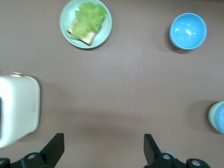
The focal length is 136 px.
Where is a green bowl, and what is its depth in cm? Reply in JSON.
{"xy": [211, 115], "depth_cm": 53.5}
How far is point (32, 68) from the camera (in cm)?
56.1
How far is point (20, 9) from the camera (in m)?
0.55
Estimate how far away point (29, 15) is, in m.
0.55
